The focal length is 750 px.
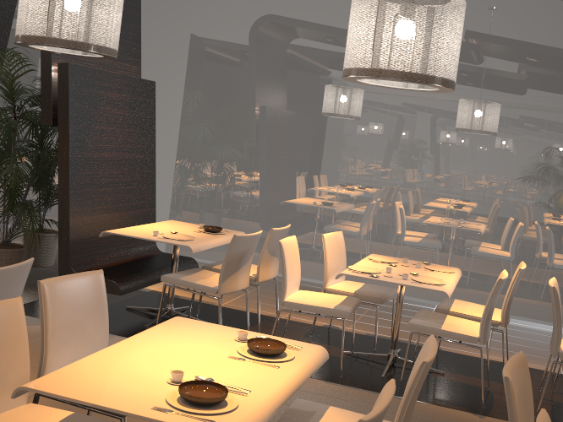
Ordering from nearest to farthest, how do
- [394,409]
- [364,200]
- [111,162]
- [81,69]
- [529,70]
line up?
[394,409] < [81,69] < [111,162] < [529,70] < [364,200]

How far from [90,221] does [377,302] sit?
7.72ft

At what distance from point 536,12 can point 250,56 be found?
3.08 metres

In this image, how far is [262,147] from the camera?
27.4 ft

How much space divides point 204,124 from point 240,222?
1200mm

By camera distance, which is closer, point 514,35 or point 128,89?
point 128,89

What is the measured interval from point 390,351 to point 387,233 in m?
2.42

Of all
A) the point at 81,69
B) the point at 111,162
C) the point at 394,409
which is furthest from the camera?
the point at 111,162

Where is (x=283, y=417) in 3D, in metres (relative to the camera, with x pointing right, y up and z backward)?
(0.01, -0.86, -3.18)

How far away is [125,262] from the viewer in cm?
638

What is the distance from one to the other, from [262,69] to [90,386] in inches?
242

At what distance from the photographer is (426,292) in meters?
7.90

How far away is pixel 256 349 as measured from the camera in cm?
309

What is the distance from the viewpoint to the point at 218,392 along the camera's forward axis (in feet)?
8.53

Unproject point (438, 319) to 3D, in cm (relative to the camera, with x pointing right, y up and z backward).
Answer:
(111, -77, -533)

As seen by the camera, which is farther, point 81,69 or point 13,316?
point 81,69

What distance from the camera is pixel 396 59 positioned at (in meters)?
3.79

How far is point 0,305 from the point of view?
293 cm

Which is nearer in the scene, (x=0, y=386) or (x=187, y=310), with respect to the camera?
(x=0, y=386)

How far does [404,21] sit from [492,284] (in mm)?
4555

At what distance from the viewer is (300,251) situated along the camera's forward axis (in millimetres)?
8297

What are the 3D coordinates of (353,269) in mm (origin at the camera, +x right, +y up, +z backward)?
(520, -420, -5389)

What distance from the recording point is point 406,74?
12.4 feet
